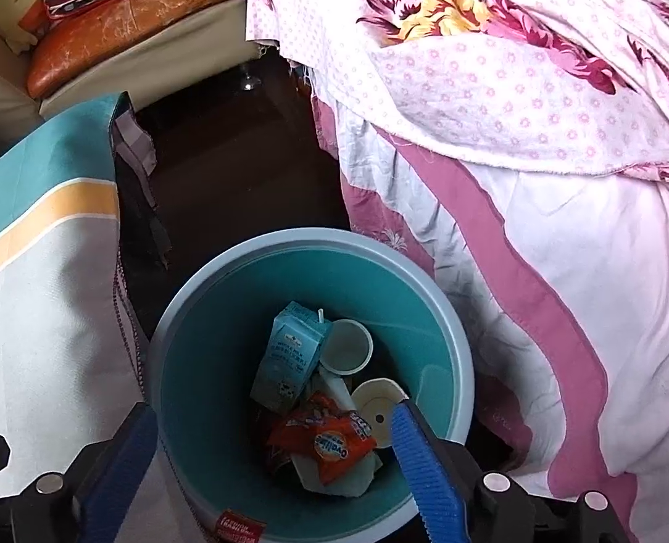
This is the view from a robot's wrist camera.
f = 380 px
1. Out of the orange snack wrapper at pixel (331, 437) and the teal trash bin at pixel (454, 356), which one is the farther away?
orange snack wrapper
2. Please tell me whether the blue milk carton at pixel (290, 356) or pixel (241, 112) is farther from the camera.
pixel (241, 112)
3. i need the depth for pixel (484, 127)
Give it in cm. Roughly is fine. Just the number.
21
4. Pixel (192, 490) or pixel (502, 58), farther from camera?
pixel (192, 490)
